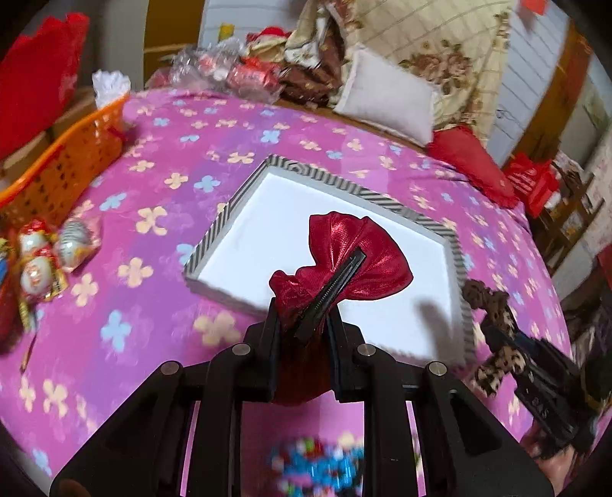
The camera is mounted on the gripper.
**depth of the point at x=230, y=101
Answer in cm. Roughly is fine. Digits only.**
55

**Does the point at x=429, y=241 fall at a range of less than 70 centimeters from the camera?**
yes

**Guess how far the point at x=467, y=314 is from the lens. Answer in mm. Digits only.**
245

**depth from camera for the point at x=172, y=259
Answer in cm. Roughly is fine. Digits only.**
24

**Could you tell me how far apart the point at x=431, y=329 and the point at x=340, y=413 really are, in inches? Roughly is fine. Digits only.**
6

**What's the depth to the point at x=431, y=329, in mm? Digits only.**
254

